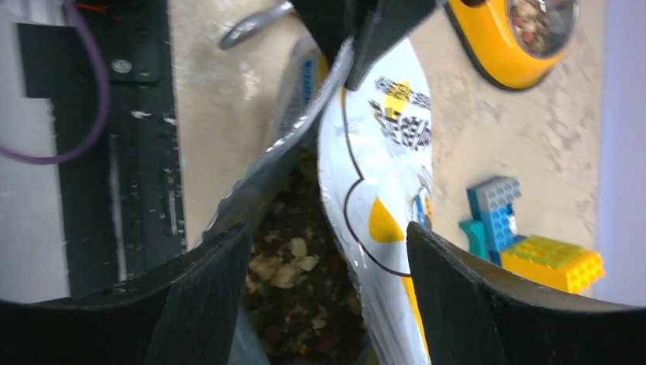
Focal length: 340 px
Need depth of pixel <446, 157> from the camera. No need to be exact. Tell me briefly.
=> 19 inches or so.
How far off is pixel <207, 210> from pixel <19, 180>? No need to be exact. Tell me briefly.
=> Best guess: 7 inches.
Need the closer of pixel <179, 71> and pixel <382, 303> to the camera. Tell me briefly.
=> Pixel <382, 303> is closest.
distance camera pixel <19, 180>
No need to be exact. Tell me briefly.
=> It's 13 inches away.
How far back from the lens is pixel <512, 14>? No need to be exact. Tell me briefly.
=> Approximately 19 inches.
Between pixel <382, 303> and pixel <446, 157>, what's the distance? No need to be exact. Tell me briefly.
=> They're about 15 inches apart.
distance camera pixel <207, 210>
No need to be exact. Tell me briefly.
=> Somewhere near 15 inches.
